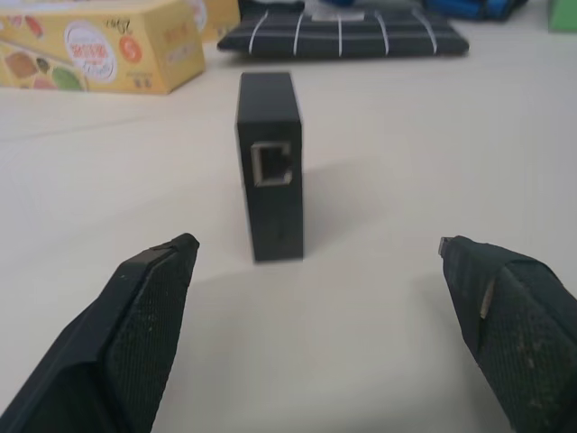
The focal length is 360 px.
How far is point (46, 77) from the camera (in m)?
0.325
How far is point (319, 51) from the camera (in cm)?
33.2
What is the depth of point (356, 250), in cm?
13.8
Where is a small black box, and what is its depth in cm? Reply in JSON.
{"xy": [269, 130], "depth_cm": 10.5}
